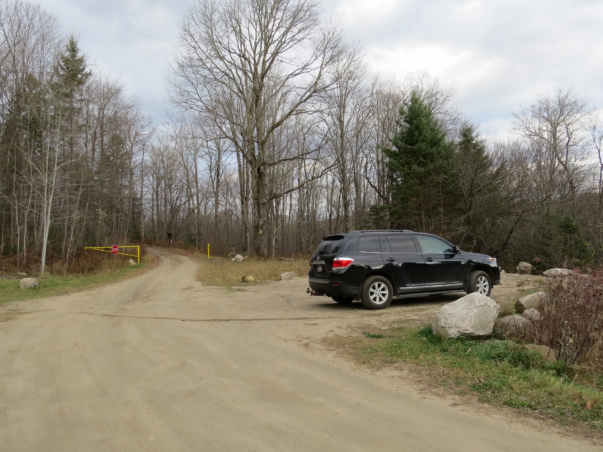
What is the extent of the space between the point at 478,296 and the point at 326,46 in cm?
2225

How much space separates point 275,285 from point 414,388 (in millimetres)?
10956

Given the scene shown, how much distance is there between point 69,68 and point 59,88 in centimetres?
469

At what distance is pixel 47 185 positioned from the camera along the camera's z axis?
20.2m

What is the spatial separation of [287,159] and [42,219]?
13916 millimetres

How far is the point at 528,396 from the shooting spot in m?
4.13

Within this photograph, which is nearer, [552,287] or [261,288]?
[552,287]

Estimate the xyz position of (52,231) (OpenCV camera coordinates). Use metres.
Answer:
(-16.97, 0.37, 27.61)

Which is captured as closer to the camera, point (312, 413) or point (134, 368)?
point (312, 413)

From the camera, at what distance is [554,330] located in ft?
18.8

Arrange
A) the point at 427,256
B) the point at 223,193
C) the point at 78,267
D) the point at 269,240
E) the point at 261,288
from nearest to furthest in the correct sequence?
1. the point at 427,256
2. the point at 261,288
3. the point at 78,267
4. the point at 269,240
5. the point at 223,193

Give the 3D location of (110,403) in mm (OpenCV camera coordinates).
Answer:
(-1905, 1778, 4059)

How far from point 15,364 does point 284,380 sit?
12.4 ft

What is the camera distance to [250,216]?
4259cm

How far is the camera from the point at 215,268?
2292 cm

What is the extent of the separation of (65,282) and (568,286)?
664 inches

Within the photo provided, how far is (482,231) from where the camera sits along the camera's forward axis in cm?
2370

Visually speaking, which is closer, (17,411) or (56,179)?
(17,411)

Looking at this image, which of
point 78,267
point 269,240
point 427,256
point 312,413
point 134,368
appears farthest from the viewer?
point 269,240

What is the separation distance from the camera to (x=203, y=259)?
31969 millimetres

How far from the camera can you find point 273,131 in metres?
34.7

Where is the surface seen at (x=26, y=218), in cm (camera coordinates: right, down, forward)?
(-1397, -39, 2059)

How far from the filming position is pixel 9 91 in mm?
23203
